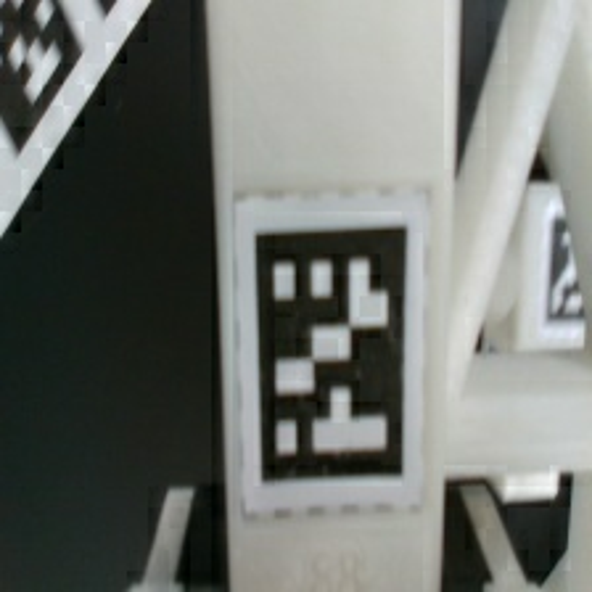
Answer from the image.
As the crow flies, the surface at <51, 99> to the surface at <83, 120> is 0.7 inches.
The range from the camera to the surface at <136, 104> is 8.9 inches.
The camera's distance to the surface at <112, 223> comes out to 9.1 inches.
